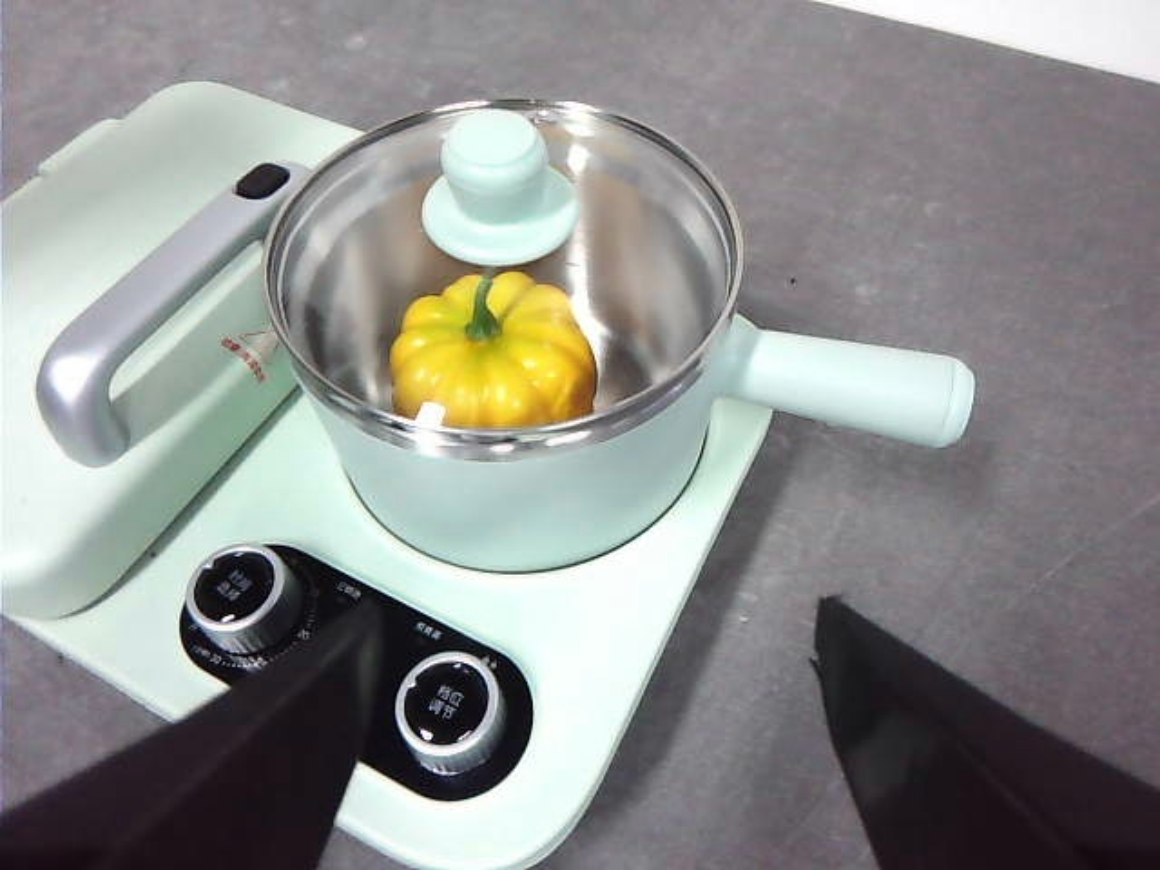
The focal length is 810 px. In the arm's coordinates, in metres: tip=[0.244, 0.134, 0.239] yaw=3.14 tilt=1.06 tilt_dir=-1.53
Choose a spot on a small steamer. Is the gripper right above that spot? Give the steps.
Small steamer: at (528, 479)
Spot straight below the gripper: below the image
Offset right in the image: about -0.027 m
Offset up in the image: about 0.091 m
Image right, in the arm's axes = (cos(yaw), sin(yaw)) = (cos(3.14), sin(3.14)) = (-1.000, 0.002)
Image up, in the arm's axes = (-sin(yaw), cos(yaw)) = (-0.002, -1.000)
Move = offset right * image right + offset up * image up = -0.027 * (-1.000, 0.002) + 0.091 * (-0.002, -1.000) = (0.027, -0.091) m
Target = tip + move = (0.244, 0.134) + (0.027, -0.091) = (0.271, 0.043) m
Length of the move = sqrt(0.027^2 + (-0.091)^2) = 0.095 m
Lined up (within 0.02 m)? 0.095 >= 0.02, so no
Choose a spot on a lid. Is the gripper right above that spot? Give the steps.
Lid: at (501, 200)
Spot straight below the gripper: below the image
Offset right in the image: about -0.032 m
Offset up in the image: about 0.155 m
Image right, in the arm's axes = (cos(yaw), sin(yaw)) = (cos(3.14), sin(3.14)) = (-1.000, 0.002)
Image up, in the arm's axes = (-sin(yaw), cos(yaw)) = (-0.002, -1.000)
Move = offset right * image right + offset up * image up = -0.032 * (-1.000, 0.002) + 0.155 * (-0.002, -1.000) = (0.032, -0.155) m
Target = tip + move = (0.244, 0.134) + (0.032, -0.155) = (0.276, -0.021) m
Length of the move = sqrt(0.032^2 + (-0.155)^2) = 0.158 m
Lined up (within 0.02 m)? 0.158 >= 0.02, so no
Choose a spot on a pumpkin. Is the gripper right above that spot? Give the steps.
Pumpkin: at (493, 352)
Spot straight below the gripper: below the image
Offset right in the image: about -0.044 m
Offset up in the image: about 0.157 m
Image right, in the arm's axes = (cos(yaw), sin(yaw)) = (cos(3.14), sin(3.14)) = (-1.000, 0.002)
Image up, in the arm's axes = (-sin(yaw), cos(yaw)) = (-0.002, -1.000)
Move = offset right * image right + offset up * image up = -0.044 * (-1.000, 0.002) + 0.157 * (-0.002, -1.000) = (0.044, -0.157) m
Target = tip + move = (0.244, 0.134) + (0.044, -0.157) = (0.288, -0.023) m
Length of the move = sqrt(0.044^2 + (-0.157)^2) = 0.163 m
Lined up (within 0.02 m)? 0.163 >= 0.02, so no
